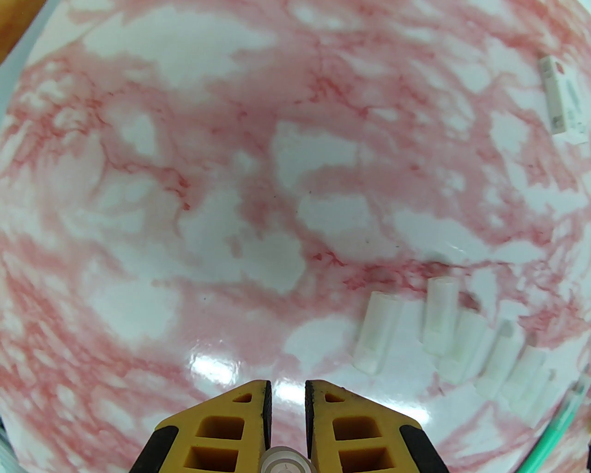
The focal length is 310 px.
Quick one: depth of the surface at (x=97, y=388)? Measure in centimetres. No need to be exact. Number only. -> 14
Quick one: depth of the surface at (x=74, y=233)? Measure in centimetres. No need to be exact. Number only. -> 13
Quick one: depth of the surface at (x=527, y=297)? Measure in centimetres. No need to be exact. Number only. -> 14
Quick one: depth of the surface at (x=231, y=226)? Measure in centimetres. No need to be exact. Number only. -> 13
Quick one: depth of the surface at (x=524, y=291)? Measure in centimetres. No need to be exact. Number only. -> 14
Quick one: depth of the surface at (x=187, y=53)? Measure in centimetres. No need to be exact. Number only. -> 13
